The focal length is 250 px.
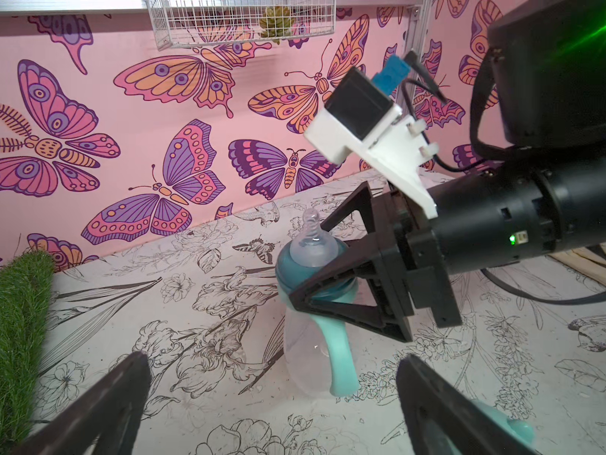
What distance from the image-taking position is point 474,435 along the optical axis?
6.7cm

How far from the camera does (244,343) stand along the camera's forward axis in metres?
0.34

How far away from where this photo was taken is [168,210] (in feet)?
1.80

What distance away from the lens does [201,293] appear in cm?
40.5

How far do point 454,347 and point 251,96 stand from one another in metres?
0.56

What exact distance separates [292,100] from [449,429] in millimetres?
652

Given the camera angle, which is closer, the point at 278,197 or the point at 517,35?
the point at 517,35

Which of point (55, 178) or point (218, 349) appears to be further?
point (55, 178)

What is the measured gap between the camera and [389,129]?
15.4 centimetres

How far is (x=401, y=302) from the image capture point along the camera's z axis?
0.15m

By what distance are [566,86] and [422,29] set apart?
2.546ft

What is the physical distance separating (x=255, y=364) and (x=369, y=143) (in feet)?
0.91

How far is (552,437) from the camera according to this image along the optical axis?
10.65 inches

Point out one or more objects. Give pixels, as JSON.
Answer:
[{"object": "teal bottle", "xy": [305, 351]}]

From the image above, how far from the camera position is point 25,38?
32.6 cm

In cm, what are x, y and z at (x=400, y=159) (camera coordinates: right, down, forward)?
(5.6, -3.8, 15.8)

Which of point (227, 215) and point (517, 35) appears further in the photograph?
point (227, 215)

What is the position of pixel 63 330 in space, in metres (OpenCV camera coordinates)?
(-0.353, 0.143, 0.340)
